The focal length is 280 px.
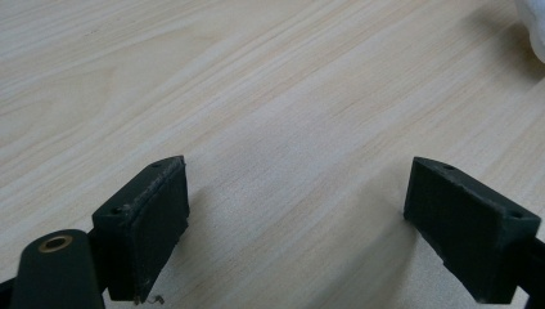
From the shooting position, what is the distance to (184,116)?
127mm

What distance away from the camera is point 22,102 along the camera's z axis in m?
0.130

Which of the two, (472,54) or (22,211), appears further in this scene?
(472,54)

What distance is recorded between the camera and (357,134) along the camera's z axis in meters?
0.122

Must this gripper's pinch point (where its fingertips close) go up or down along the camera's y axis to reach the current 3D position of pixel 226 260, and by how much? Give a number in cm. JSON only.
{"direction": "down", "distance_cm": 3.0}

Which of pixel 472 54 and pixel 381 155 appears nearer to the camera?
pixel 381 155

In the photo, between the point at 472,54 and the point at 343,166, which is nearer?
the point at 343,166

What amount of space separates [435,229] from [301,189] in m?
0.048

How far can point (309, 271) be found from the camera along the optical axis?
0.096 meters

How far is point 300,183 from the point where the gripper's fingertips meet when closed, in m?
0.005

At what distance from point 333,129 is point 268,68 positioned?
0.046 meters

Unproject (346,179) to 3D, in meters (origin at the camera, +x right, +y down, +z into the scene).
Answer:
(0.030, 0.010, 0.113)

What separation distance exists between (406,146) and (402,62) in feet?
0.165

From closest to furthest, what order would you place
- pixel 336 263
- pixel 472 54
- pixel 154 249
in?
pixel 154 249, pixel 336 263, pixel 472 54

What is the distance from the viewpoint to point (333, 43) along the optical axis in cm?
14.9

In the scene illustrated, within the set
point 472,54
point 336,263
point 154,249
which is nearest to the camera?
point 154,249

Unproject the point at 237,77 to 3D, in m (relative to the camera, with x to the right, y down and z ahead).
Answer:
(-0.018, -0.038, 0.138)

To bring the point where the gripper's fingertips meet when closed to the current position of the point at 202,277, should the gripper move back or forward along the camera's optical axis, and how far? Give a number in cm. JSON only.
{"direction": "back", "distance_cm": 1.8}

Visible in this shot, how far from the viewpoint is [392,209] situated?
0.107 m

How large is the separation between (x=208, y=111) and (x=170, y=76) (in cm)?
3.0

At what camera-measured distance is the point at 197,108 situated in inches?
5.07

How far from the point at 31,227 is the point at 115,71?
7.8 cm

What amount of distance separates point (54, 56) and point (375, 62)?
0.167 m

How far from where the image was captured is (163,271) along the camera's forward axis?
0.315 feet

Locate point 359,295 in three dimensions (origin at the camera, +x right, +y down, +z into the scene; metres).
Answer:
(0.029, 0.047, 0.093)

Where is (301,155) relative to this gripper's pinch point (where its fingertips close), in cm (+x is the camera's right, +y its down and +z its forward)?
(0.3, -0.7, 0.4)

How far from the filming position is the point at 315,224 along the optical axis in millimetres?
104
